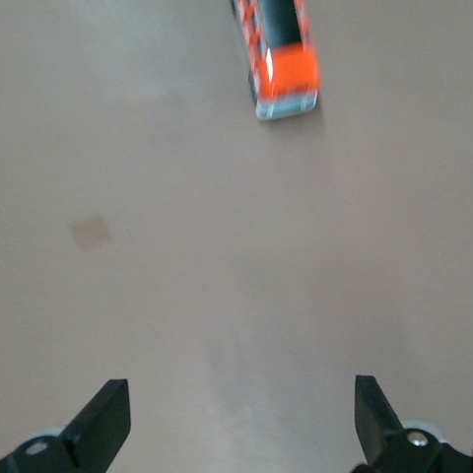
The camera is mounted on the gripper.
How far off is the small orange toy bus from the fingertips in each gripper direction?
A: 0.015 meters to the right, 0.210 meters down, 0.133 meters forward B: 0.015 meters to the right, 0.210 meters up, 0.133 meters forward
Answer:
B
